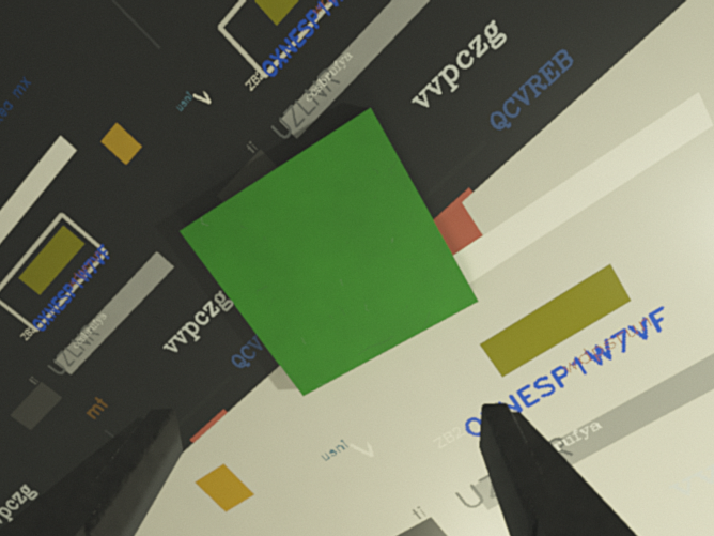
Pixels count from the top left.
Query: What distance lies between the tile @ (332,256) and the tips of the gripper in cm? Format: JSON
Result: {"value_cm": 11.4}
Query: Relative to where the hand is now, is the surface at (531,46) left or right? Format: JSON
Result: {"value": "right"}
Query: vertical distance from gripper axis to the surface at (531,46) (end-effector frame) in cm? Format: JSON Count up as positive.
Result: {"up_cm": 9.8}
